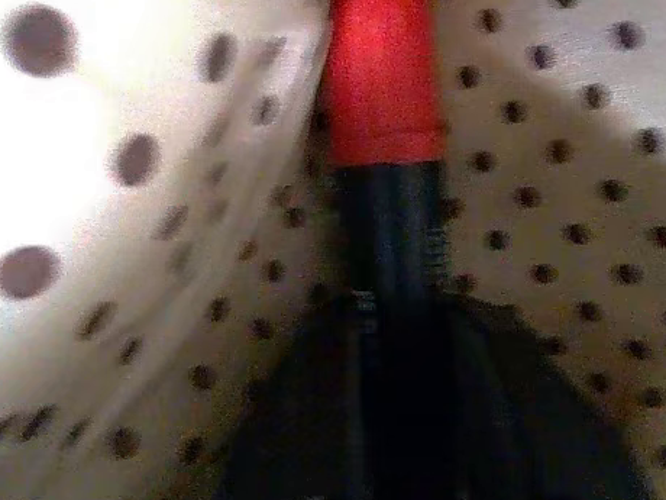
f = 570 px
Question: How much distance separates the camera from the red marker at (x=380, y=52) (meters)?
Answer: 0.083 meters

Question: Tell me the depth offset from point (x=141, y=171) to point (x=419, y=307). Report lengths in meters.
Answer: 0.024 meters

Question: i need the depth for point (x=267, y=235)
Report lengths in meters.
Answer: 0.094 meters

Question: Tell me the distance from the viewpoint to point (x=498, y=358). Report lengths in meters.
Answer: 0.076 meters

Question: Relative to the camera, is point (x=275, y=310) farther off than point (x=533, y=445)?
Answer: yes

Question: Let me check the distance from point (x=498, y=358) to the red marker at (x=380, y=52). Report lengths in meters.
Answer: 0.046 meters

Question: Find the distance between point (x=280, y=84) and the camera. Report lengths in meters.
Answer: 0.082 meters

